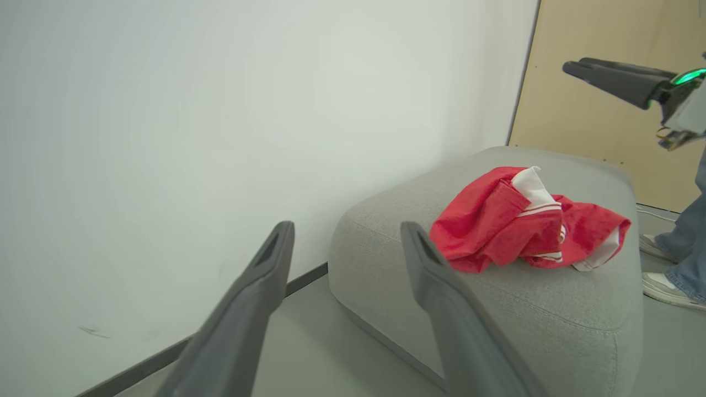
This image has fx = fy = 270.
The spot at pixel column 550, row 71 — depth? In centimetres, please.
155.8cm

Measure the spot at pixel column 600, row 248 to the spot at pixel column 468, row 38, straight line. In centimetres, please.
114.1cm

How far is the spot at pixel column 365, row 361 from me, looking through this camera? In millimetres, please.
695mm

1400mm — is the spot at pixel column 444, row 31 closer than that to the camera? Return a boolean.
true

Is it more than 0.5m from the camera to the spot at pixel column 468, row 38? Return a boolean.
true

